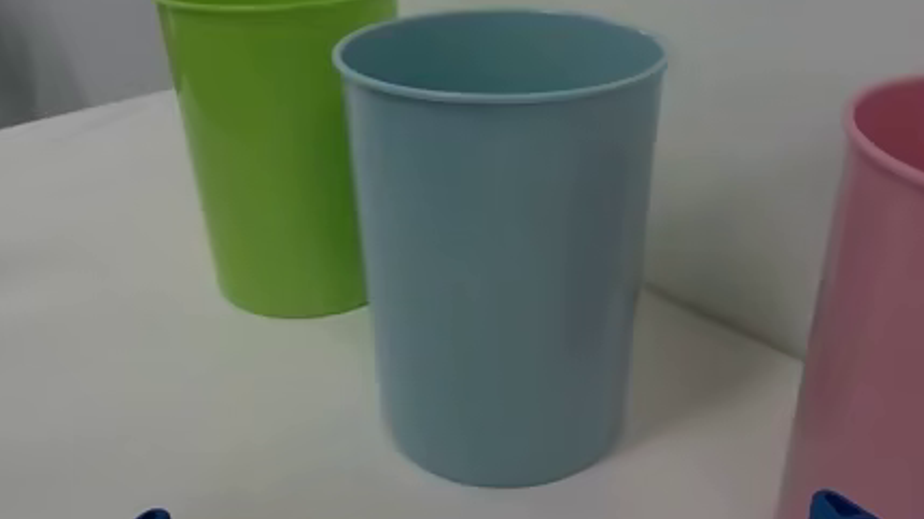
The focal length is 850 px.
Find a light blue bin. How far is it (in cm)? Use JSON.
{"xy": [505, 201], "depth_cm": 37.4}
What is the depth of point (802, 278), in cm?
54.9
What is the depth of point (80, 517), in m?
0.45
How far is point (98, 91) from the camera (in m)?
1.42
